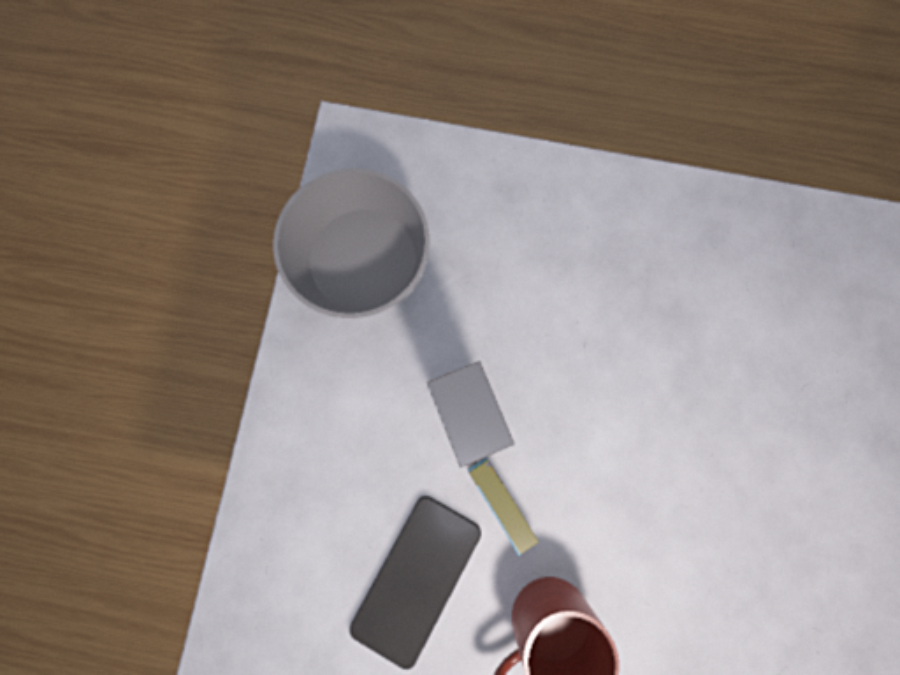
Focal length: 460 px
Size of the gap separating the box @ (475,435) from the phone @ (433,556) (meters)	0.052 m
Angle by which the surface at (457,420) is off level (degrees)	0°
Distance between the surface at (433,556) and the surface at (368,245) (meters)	0.324 m
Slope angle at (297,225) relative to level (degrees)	77°
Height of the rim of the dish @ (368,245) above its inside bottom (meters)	0.057 m
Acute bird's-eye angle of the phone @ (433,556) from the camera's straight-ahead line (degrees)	29°
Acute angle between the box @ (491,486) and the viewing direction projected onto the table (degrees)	32°
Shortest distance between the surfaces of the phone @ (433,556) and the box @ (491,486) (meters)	0.019 m
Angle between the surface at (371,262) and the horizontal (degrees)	0°
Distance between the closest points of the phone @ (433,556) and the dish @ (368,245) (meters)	0.185 m
